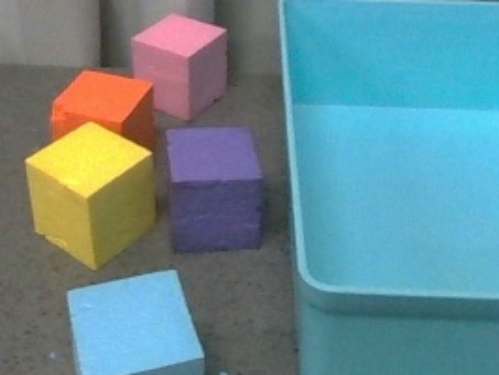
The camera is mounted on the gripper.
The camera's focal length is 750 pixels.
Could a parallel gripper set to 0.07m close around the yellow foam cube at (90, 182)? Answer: no
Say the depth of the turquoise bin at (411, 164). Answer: Roughly 57cm from the viewpoint.
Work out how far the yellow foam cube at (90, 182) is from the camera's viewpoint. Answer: Close to 45cm.
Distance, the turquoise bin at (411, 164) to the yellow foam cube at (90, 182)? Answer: Around 26cm, point to point.
